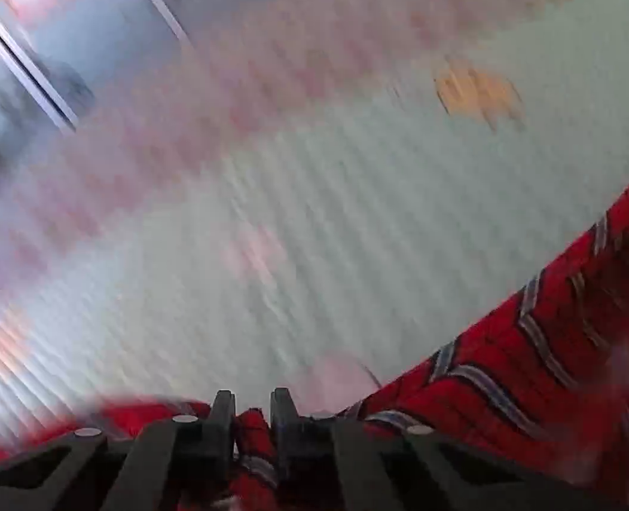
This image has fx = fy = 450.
### Range to the spot at (409,9) (mm)? Roughly is fine.
589 millimeters

### Range to the spot at (250,256) (mm)? Roughly is fine.
340 millimeters

### Range to the spot at (372,196) (mm)? Roughly is fine.
333 millimeters

### Range to the spot at (495,196) (mm)? Roughly is fine.
286 millimeters

